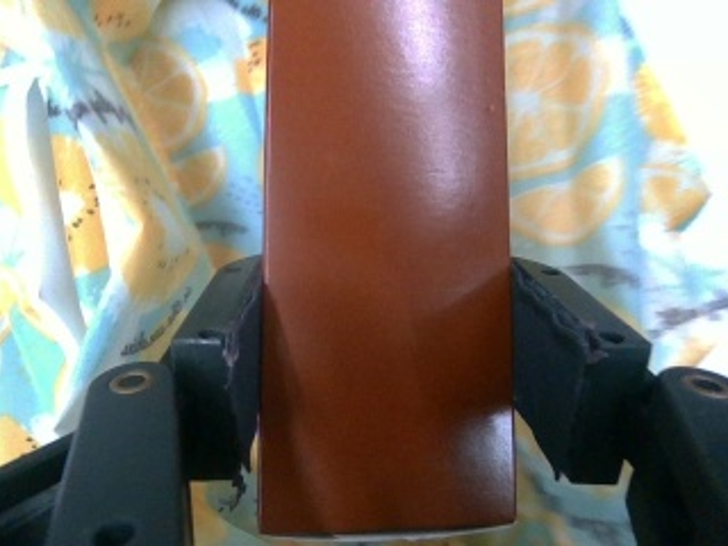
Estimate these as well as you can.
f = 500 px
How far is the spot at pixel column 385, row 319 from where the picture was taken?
9 centimeters
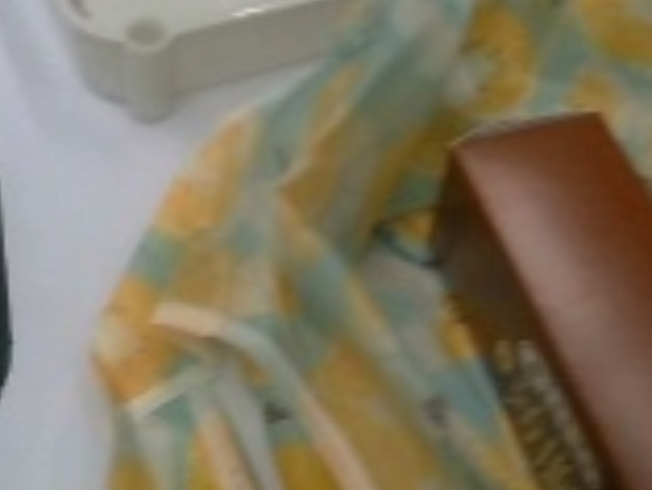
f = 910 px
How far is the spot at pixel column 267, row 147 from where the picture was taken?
28 centimeters
